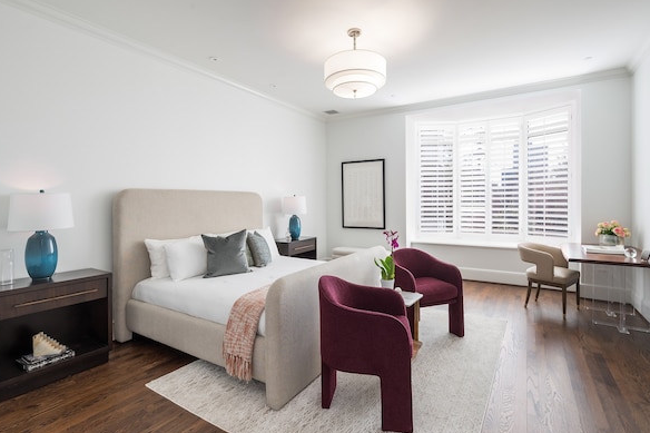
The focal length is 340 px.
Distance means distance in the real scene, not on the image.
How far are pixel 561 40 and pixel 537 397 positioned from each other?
10.6 ft

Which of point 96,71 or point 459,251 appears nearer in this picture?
point 96,71

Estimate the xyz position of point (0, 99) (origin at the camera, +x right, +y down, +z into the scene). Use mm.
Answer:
(-2396, -862, 2504)

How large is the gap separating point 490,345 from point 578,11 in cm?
290

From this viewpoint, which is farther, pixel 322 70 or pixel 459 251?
pixel 459 251

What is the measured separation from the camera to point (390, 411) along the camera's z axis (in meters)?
1.86

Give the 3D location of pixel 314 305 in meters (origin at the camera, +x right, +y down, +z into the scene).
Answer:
(-0.07, 0.61, 2.32)

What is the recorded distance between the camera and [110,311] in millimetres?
2736

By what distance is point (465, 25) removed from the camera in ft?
9.97

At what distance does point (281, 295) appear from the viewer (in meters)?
2.03

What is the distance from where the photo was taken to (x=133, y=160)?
3.35 metres

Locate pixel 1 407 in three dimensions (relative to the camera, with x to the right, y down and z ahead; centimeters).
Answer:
(-206, 122, 213)

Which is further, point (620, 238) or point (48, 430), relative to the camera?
point (620, 238)

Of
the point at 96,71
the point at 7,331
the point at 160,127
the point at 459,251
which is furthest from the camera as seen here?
the point at 459,251

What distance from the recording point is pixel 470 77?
432cm

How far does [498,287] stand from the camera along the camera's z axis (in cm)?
501

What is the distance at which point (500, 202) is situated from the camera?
17.7 feet

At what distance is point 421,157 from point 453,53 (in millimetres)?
2431

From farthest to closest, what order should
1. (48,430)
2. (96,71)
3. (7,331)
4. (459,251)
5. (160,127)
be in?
(459,251)
(160,127)
(96,71)
(7,331)
(48,430)

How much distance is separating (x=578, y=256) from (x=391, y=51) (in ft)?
8.99

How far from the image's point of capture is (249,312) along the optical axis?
89.1 inches

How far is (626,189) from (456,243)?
2164 millimetres

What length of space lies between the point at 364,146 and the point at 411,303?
385cm
